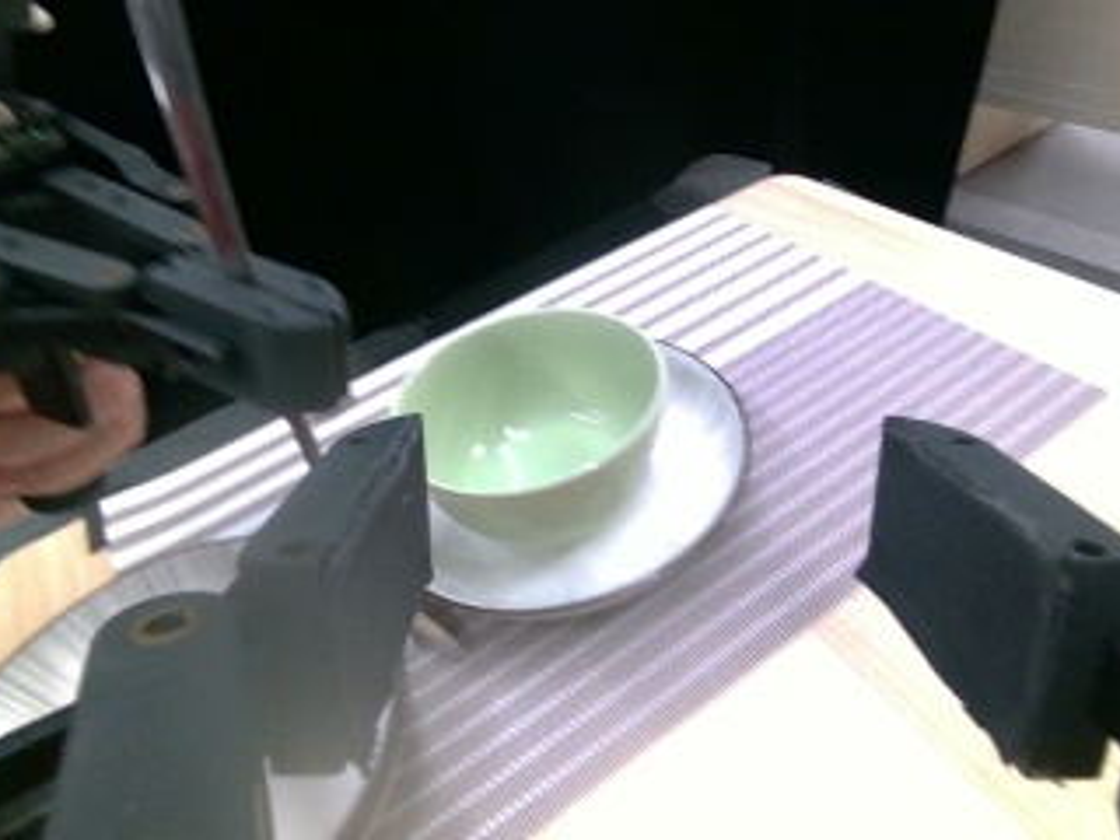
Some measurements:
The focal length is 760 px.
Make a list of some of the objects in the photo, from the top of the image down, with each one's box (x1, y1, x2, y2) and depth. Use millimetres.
1. striped placemat: [105, 210, 1099, 836], 296 mm
2. light green bowl: [396, 312, 668, 542], 389 mm
3. white plate: [430, 346, 749, 616], 365 mm

